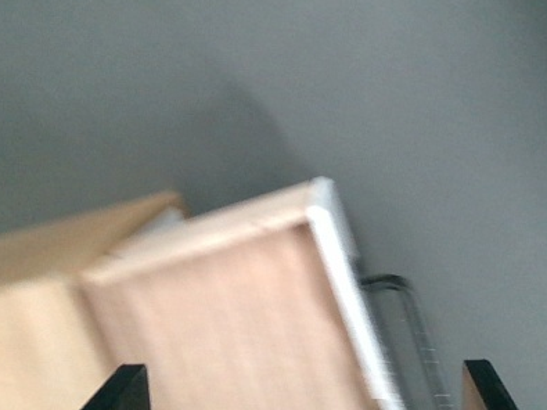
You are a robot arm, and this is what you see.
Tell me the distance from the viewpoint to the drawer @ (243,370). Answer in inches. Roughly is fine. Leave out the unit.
18
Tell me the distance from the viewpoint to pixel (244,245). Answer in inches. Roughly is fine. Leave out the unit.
17
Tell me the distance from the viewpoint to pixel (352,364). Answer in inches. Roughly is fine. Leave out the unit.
17
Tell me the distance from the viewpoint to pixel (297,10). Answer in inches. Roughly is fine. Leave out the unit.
19
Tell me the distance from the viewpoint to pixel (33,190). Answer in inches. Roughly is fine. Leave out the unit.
23
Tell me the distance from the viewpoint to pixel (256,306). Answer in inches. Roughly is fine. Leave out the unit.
17
